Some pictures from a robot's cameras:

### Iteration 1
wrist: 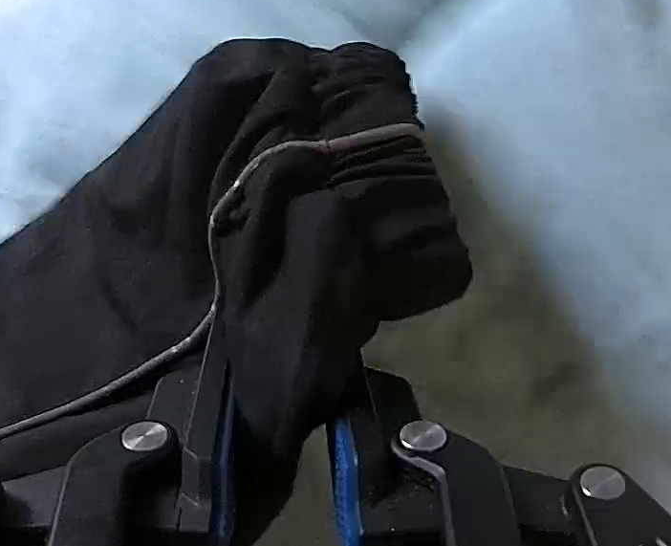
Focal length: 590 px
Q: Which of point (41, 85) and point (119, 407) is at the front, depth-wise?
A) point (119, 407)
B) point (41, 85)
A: A)

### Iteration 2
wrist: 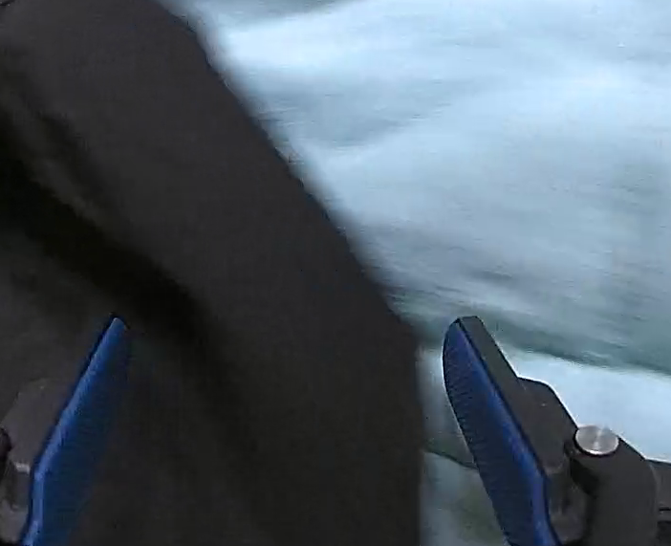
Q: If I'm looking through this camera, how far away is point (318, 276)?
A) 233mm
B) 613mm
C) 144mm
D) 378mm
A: C)
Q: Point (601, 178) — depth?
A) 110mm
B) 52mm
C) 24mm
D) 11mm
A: A)
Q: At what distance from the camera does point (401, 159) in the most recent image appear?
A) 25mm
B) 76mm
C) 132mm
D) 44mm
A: C)
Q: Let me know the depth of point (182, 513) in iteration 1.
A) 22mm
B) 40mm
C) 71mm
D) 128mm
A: C)
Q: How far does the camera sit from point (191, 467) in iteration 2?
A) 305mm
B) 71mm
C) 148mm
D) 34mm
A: C)
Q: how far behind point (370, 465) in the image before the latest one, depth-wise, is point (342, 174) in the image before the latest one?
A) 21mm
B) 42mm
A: A)
